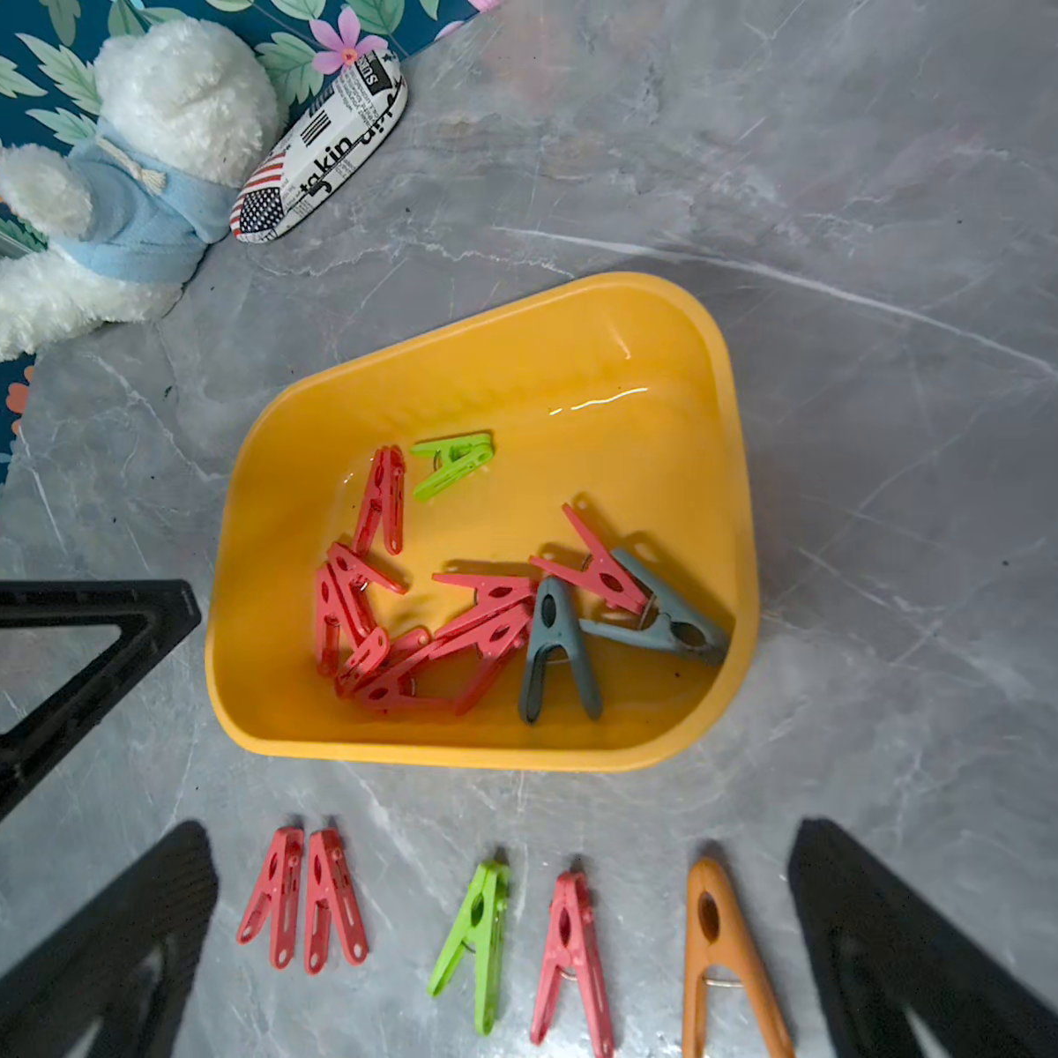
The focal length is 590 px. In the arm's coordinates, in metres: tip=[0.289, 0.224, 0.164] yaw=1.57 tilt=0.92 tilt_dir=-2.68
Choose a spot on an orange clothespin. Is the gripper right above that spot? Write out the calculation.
Orange clothespin: pixel (718, 938)
Going straight down, the gripper lands at: (698, 788)
Gap right in the image ≈ 0.004 m
Gap up in the image ≈ -0.043 m
Image right, in the arm's axes = (cos(yaw), sin(yaw)) = (cos(1.57), sin(1.57)) = (0.001, 1.000)
Image up, in the arm's axes = (-sin(yaw), cos(yaw)) = (-1.000, 0.001)
Move = gap right × image right + gap up × image up = 0.004 × (0.001, 1.000) + (-0.043) × (-1.000, 0.001) = (0.043, 0.004) m
Target = tip + move = (0.289, 0.224) + (0.043, 0.004) = (0.332, 0.228) m
Distance to move = √(0.043² + 0.004²) = 0.043 m
Lined up (within 0.02 m)? 0.043 ≥ 0.02, so no
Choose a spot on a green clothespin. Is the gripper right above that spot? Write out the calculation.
Green clothespin: pixel (476, 931)
Going straight down, the gripper lands at: (698, 788)
Gap right in the image ≈ -0.089 m
Gap up in the image ≈ -0.054 m
Image right, in the arm's axes = (cos(yaw), sin(yaw)) = (cos(1.57), sin(1.57)) = (0.001, 1.000)
Image up, in the arm's axes = (-sin(yaw), cos(yaw)) = (-1.000, 0.001)
Move = gap right × image right + gap up × image up = -0.089 × (0.001, 1.000) + (-0.054) × (-1.000, 0.001) = (0.054, -0.089) m
Target = tip + move = (0.289, 0.224) + (0.054, -0.089) = (0.343, 0.135) m
Distance to move = √(0.054² + (-0.089)²) = 0.104 m
Lined up (within 0.02 m)? 0.104 ≥ 0.02, so no
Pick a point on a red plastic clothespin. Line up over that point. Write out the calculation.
Red plastic clothespin: pixel (330, 897)
Going straight down, the gripper lands at: (698, 788)
Gap right in the image ≈ -0.167 m
Gap up in the image ≈ -0.051 m
Image right, in the arm's axes = (cos(yaw), sin(yaw)) = (cos(1.57), sin(1.57)) = (0.001, 1.000)
Image up, in the arm's axes = (-sin(yaw), cos(yaw)) = (-1.000, 0.001)
Move = gap right × image right + gap up × image up = -0.167 × (0.001, 1.000) + (-0.051) × (-1.000, 0.001) = (0.051, -0.167) m
Target = tip + move = (0.289, 0.224) + (0.051, -0.167) = (0.340, 0.057) m
Distance to move = √(0.051² + (-0.167)²) = 0.175 m
Lined up to begin with (within 0.02 m)? 0.175 ≥ 0.02, so no
